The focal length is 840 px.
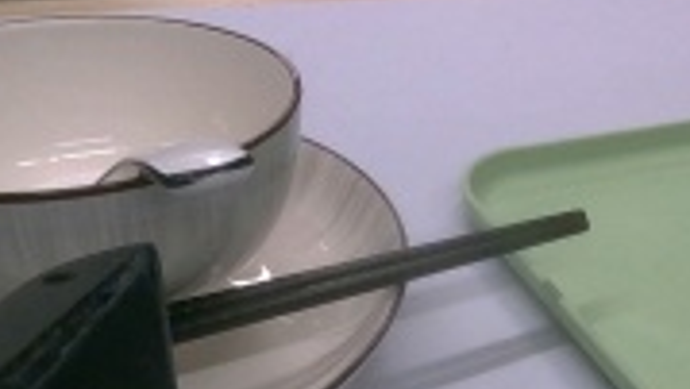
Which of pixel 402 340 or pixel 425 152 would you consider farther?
pixel 425 152

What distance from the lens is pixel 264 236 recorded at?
232mm

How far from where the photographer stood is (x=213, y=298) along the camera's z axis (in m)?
0.211

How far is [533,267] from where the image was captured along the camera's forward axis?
267mm

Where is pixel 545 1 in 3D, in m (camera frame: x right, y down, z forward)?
(0.130, -0.125, 0.531)

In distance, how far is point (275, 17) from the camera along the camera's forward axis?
0.484 m

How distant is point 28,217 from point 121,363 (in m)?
0.113

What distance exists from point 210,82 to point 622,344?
0.494 ft

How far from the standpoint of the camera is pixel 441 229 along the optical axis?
0.304m

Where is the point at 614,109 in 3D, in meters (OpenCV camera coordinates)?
(0.132, -0.042, 0.396)

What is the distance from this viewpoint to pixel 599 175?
13.19 inches

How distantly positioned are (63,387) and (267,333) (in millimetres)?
174

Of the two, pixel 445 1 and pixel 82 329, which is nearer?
pixel 82 329

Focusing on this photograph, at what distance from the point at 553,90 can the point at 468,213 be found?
12.9 cm

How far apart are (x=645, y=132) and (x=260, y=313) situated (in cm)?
21.0

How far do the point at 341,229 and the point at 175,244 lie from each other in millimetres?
79

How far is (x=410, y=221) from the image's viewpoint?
0.309m

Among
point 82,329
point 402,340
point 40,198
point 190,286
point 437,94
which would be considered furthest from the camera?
point 437,94

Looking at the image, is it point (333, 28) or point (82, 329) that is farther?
point (333, 28)

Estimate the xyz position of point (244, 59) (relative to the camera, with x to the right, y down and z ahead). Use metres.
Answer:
(-0.029, -0.041, 0.263)

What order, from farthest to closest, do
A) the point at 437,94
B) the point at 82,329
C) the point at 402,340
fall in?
the point at 437,94 → the point at 402,340 → the point at 82,329

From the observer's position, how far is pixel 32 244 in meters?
0.190

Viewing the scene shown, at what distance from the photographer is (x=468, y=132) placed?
1.213 feet
